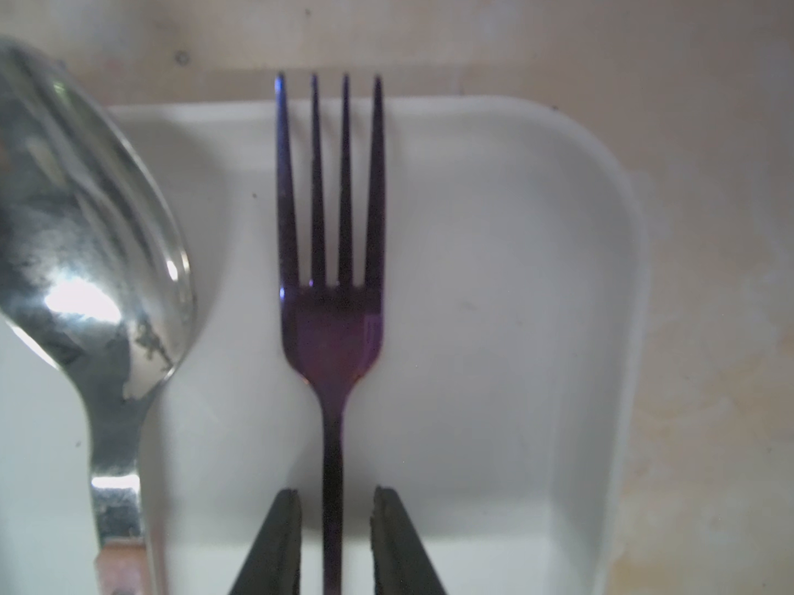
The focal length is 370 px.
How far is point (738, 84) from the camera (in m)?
0.079
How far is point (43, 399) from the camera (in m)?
0.086
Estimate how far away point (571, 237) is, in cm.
8.4
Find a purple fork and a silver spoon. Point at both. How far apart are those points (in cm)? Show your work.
Purple fork: at (331, 329), depth ≈ 8.2 cm
Silver spoon: at (61, 232), depth ≈ 7.2 cm
Offset in the image plane ≈ 5.6 cm
Depth offset = 8.2 − 7.2 = 1.0 cm
Straight-line distance = √(offset in the image plane² + depth offset²) = √(5.6² + 1.0²) = 5.7 cm
